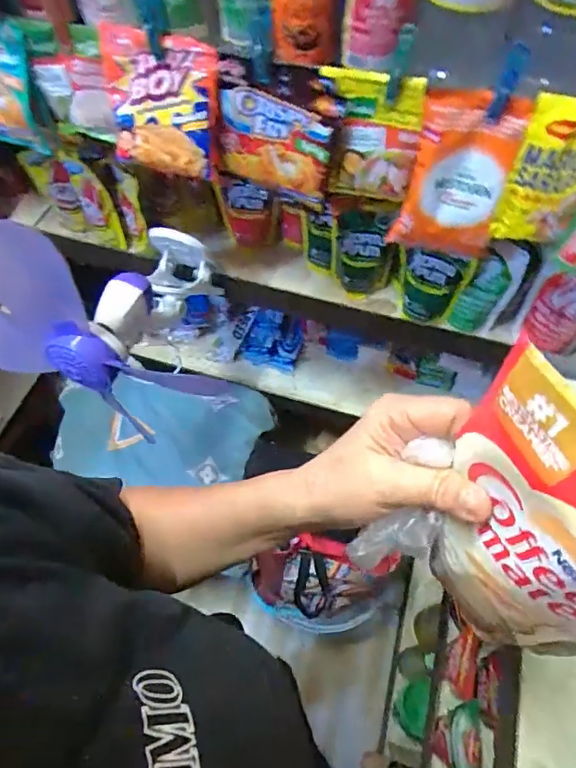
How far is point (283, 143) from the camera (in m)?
0.514
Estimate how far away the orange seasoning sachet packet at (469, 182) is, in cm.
48.9
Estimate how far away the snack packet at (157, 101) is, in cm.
52.1
